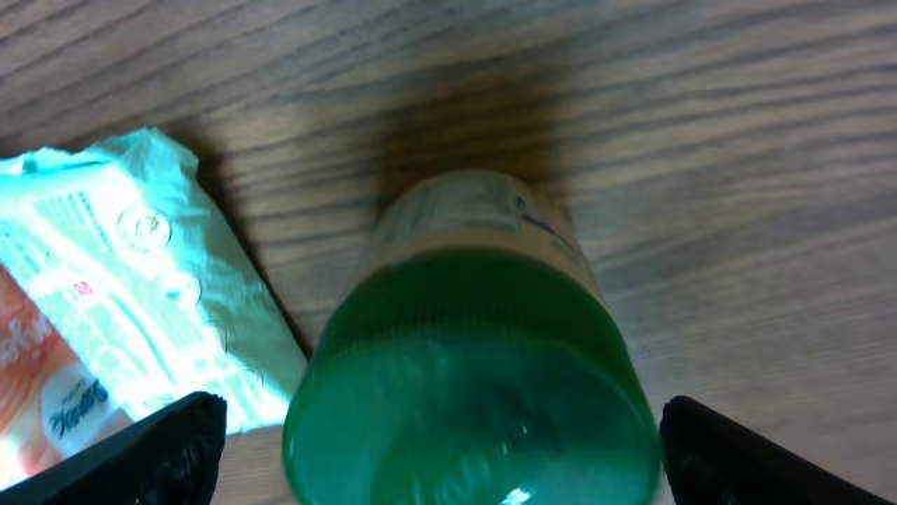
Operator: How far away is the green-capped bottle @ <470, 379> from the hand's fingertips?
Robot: 0.030m
